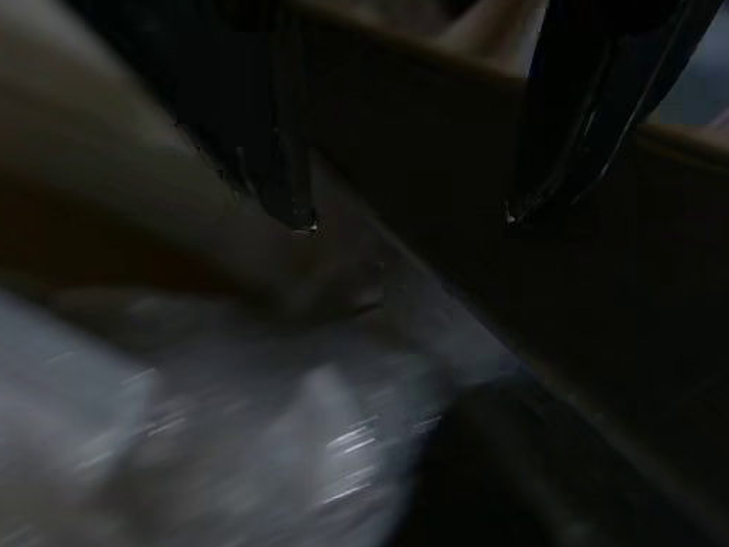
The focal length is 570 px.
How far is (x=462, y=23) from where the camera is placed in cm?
89.1

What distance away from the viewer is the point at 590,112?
0.08 m

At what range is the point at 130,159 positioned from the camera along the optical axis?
2.818 feet

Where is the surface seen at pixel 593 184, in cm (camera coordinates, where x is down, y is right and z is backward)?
(-1.4, 3.5, -8.7)

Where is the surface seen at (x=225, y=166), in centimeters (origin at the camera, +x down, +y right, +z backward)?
(-1.6, -2.1, -8.6)

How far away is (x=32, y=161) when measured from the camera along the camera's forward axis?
837mm

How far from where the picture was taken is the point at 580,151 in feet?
0.28

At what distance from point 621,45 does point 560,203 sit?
27 millimetres

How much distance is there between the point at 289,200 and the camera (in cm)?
9.3

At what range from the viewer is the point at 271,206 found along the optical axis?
93 mm

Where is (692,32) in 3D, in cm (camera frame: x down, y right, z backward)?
(-2.9, 4.0, -6.9)

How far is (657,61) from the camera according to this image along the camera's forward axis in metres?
0.07

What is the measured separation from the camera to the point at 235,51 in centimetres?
6.9
